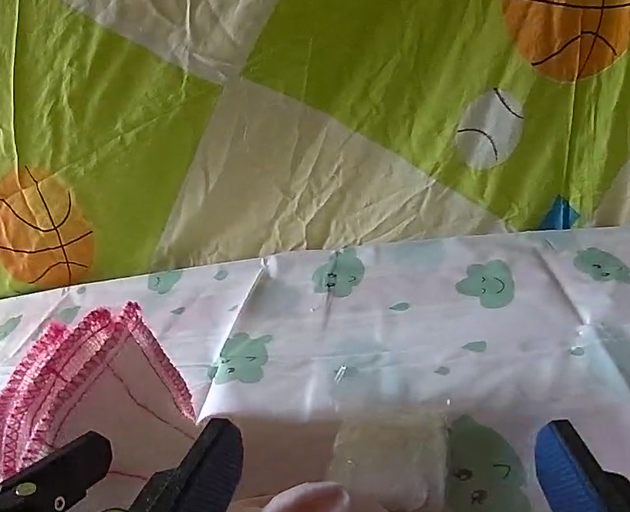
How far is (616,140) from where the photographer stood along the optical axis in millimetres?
351

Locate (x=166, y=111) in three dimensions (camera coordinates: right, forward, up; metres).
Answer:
(-0.131, 0.384, 0.125)

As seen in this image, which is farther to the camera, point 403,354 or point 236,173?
point 236,173

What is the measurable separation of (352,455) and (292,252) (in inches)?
10.23

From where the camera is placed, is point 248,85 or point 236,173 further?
point 236,173

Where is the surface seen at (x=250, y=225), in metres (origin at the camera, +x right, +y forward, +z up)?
(-0.061, 0.447, 0.029)

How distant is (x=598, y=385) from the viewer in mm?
210

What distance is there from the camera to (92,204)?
43.0cm

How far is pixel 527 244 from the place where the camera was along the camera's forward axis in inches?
14.77

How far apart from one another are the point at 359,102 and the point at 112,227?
10.47 inches

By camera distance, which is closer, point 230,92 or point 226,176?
point 230,92

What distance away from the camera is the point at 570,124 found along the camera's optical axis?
1.167ft

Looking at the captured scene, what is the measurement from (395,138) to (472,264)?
4.94 inches

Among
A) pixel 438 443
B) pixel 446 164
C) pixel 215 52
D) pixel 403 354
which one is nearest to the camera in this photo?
pixel 438 443

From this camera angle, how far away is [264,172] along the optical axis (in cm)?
41.9

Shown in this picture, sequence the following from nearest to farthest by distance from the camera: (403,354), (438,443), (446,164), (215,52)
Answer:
(438,443), (403,354), (215,52), (446,164)

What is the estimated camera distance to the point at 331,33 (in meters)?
0.354

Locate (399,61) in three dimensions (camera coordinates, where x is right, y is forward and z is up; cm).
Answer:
(6.4, 36.4, 16.2)

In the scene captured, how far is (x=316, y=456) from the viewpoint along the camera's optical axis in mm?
213

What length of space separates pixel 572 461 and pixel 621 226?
0.382m

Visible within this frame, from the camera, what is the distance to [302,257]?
1.409 ft

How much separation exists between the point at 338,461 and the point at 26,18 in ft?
1.472

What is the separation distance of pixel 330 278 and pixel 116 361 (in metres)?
0.225
